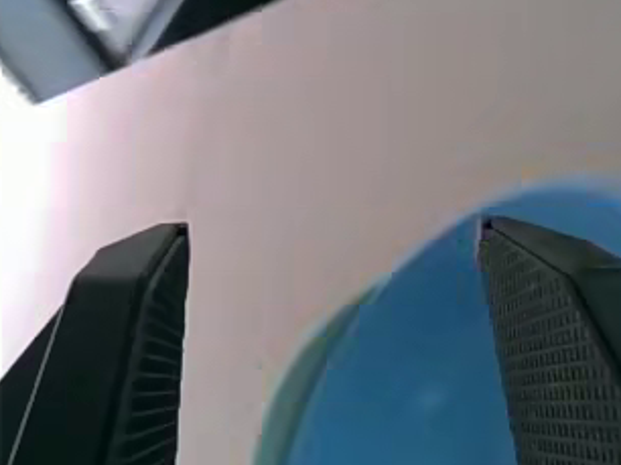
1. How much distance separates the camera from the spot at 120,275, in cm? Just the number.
8.0
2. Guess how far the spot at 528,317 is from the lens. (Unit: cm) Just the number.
9.0
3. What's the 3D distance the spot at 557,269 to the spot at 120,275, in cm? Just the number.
4.3
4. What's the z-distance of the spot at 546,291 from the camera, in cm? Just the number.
8.3
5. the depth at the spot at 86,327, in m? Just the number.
0.073
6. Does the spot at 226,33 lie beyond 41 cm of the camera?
Yes
